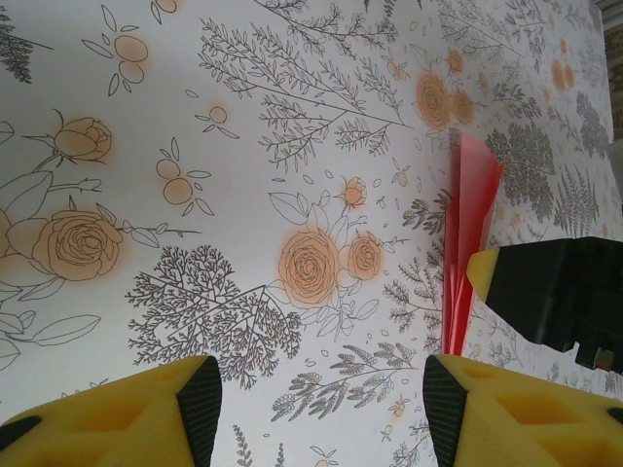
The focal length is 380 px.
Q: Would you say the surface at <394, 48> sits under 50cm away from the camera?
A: yes
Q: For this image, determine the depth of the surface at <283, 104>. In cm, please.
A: 20.2cm
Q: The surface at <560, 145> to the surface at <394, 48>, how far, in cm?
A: 29.5cm
